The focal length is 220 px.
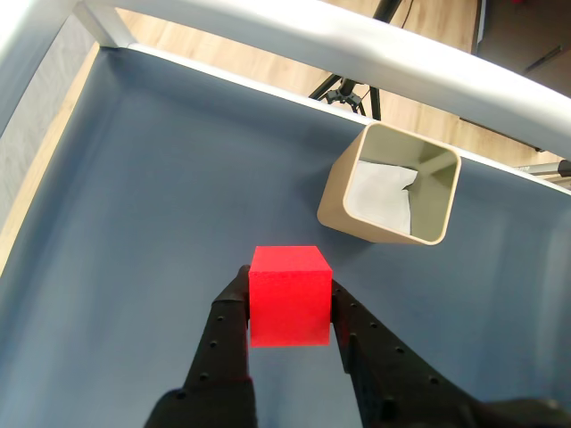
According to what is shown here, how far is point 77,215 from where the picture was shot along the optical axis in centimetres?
26.0

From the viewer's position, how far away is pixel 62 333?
0.831 ft

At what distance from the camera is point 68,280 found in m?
0.255

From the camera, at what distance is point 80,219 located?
10.24 inches

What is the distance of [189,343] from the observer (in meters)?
0.267

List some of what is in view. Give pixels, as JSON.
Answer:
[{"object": "red cube", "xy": [289, 296]}, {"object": "box", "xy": [393, 183]}]
